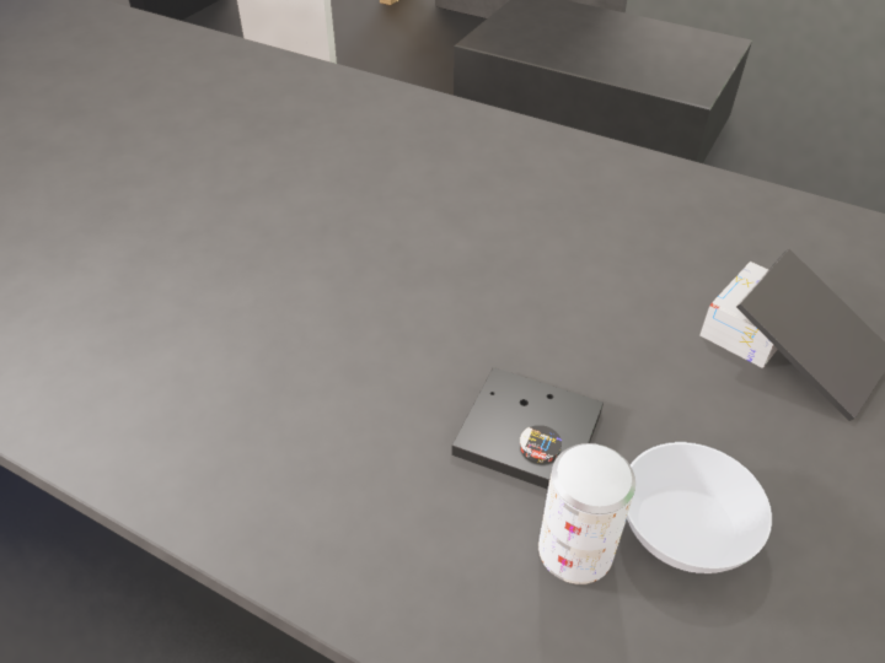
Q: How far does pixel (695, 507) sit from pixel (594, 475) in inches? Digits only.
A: 6.9
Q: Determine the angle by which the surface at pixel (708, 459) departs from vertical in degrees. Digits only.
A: 19
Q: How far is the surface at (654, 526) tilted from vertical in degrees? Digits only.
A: 90
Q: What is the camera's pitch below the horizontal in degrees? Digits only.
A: 45
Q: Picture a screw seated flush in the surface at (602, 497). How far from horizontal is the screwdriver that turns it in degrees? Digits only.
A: 90
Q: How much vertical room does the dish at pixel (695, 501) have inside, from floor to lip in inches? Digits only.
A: 1.6
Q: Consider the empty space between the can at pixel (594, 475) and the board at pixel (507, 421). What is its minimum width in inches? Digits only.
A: 1.0
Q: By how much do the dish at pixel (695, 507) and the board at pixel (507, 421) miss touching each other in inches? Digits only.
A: 1.9
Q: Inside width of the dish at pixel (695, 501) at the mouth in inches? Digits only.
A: 4.9
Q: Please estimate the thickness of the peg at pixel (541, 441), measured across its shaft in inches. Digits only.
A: 1.6
